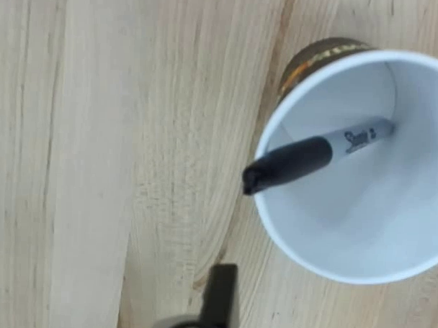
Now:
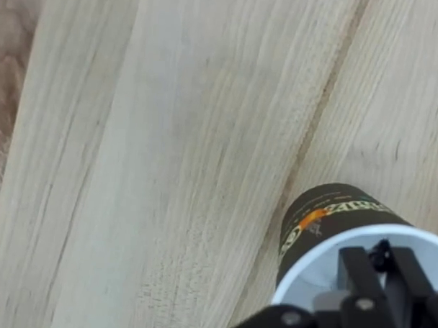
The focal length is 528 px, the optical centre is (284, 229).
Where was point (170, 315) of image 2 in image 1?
[171, 213]
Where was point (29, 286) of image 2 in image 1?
[23, 196]
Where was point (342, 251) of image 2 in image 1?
moved
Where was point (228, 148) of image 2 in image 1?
[202, 22]
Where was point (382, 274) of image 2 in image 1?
moved
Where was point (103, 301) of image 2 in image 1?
[100, 205]
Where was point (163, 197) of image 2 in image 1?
[142, 86]
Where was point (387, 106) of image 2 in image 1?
out of view
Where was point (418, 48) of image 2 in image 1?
out of view
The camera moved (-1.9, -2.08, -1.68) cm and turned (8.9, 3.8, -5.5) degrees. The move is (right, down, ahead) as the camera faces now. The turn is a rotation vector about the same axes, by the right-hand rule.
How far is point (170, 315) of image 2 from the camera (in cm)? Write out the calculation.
Match in image 1: (171, 213)
Lens distortion: small
Corrected for the turn = (171, 213) rotated by (-8.9, -3.8, 5.5) degrees = (131, 283)
Parallax in x = 131 − 170 = -39 px
Pixels from centre = 131 − 284 = -153 px
Depth = (focal length × move right − pixels from centre × move ahead) ÷ parallax = (528 × (-1.9) − (-153) × (-1.68)) ÷ (-39) = (-1003.2 − 257.04) ÷ (-39) = -1260.24 ÷ (-39) = 32.3 cm
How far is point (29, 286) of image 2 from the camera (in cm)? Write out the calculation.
Match in image 1: (23, 196)
Lens distortion: small
Corrected for the turn = (23, 196) rotated by (-8.9, -3.8, 5.5) degrees = (-21, 251)
Parallax in x = -21 − 29 = -50 px
Pixels from centre = -21 − 284 = -305 px
Depth = (focal length × move right − pixels from centre × move ahead) ÷ parallax = (528 × (-1.9) − (-305) × (-1.68)) ÷ (-50) = (-1003.2 − 512.4) ÷ (-50) = -1515.6 ÷ (-50) = 30.3 cm
